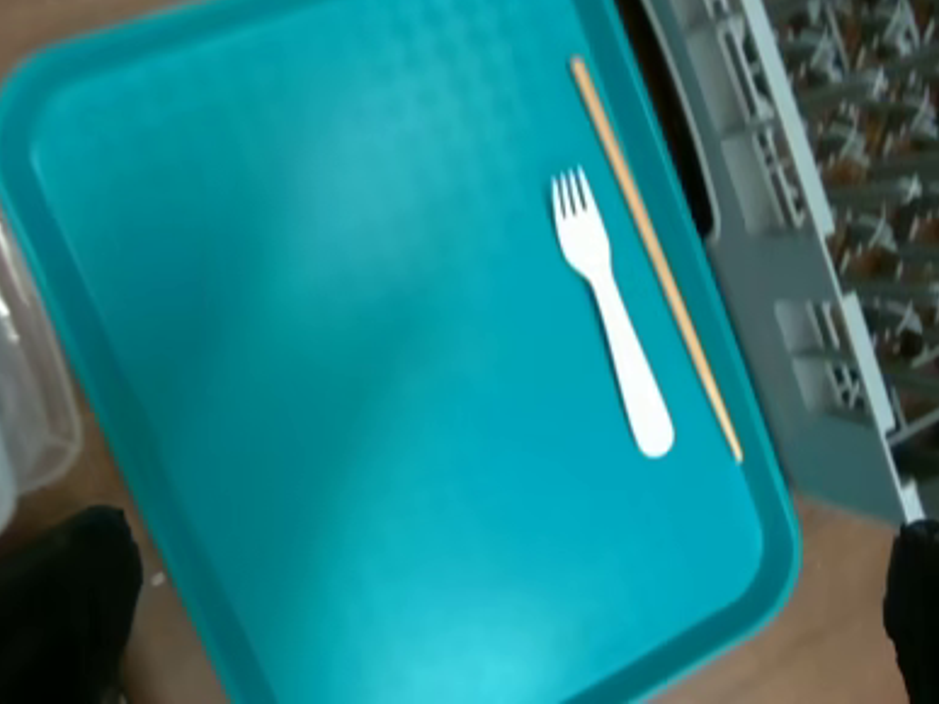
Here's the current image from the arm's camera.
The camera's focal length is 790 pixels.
[request] How long is a straight line from the fingertips to the white fork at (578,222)? Answer in millimeters.
[reply] 324 mm
[request] Tell me whether the jaws would still fall short of the teal tray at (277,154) once pushed 200 mm along their axis.
[reply] yes
[request] How deep is the thin chopstick relative to the fingertips, in the gripper's pointing direction? Answer in millimeters.
[reply] 347 mm
[request] To grab the thin chopstick, do I steer left or right?
[reply] right
[request] Align with the teal tray: left or right?
[reply] left
